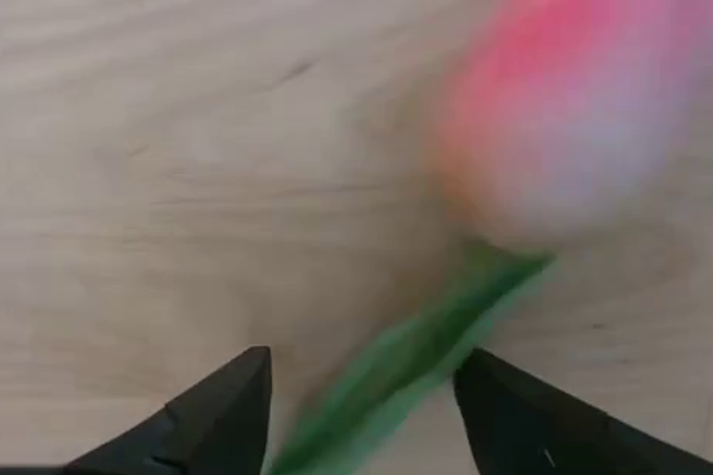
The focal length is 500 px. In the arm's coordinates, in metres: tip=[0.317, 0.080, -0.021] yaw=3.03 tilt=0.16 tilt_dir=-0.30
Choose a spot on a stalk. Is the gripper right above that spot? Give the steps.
Stalk: at (401, 369)
Going straight down, the gripper lands at: (370, 362)
Error right in the picture ≈ 0.006 m
Error up in the picture ≈ 0.006 m
Picture right, in the arm's axes = (cos(yaw), sin(yaw)) = (cos(3.03), sin(3.03)) = (-0.994, 0.111)
Picture up, in the arm's axes = (-sin(yaw), cos(yaw)) = (-0.111, -0.994)
Move = error right * picture right + error up * picture up = 0.006 * (-0.994, 0.111) + 0.006 * (-0.111, -0.994) = (-0.007, -0.005) m
Target = tip + move = (0.317, 0.080) + (-0.007, -0.005) = (0.310, 0.075) m
Length of the move = sqrt((-0.007)^2 + (-0.005)^2) = 0.009 m
Lined up (within 0.02 m)? 0.009 < 0.02, so yes
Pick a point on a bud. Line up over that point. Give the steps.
Bud: at (583, 108)
Going straight down, the gripper lands at: (370, 362)
Error right in the picture ≈ 0.032 m
Error up in the picture ≈ 0.053 m
Picture right, in the arm's axes = (cos(yaw), sin(yaw)) = (cos(3.03), sin(3.03)) = (-0.994, 0.111)
Picture up, in the arm's axes = (-sin(yaw), cos(yaw)) = (-0.111, -0.994)
Move = error right * picture right + error up * picture up = 0.032 * (-0.994, 0.111) + 0.053 * (-0.111, -0.994) = (-0.038, -0.049) m
Target = tip + move = (0.317, 0.080) + (-0.038, -0.049) = (0.279, 0.031) m
Length of the move = sqrt((-0.038)^2 + (-0.049)^2) = 0.062 m
Already lined up (within 0.02 m)? 0.062 >= 0.02, so no
